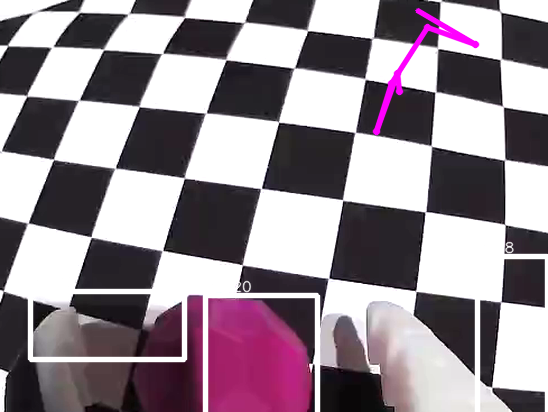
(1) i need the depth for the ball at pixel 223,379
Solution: 99 millimetres.
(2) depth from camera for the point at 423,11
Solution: 181 millimetres.
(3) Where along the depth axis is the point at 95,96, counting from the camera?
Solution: 171 millimetres.
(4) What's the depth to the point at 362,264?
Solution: 139 millimetres.
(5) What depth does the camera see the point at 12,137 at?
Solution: 166 millimetres.
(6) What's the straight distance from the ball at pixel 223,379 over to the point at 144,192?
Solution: 68 millimetres.
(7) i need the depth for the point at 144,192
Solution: 153 millimetres.
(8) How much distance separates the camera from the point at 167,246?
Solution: 146 millimetres.
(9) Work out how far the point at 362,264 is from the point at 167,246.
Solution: 46 millimetres.
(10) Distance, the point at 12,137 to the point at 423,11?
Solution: 132 millimetres.
